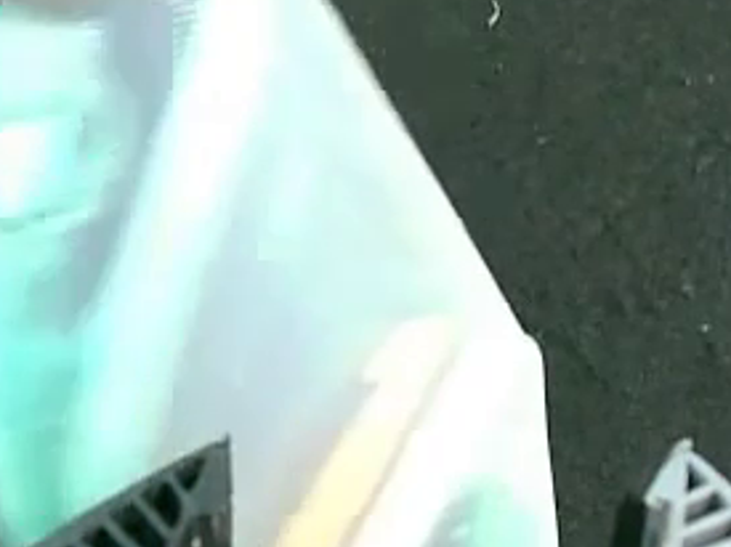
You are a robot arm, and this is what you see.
- Which is more close to camera, point <490, 107> or point <649, 404>?
= point <649, 404>
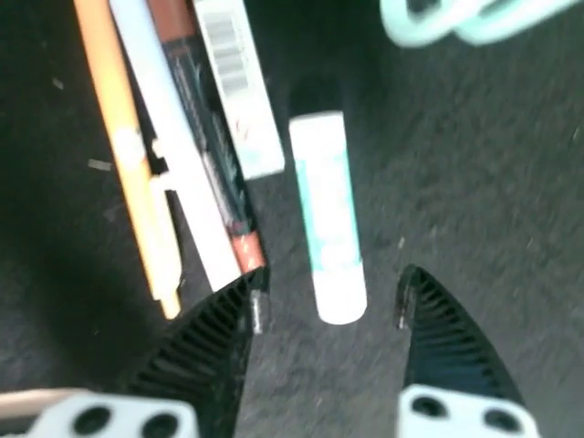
- Which is more close to camera, the yellow pen at pixel <129, 155> or point <172, 424>?
= point <172, 424>
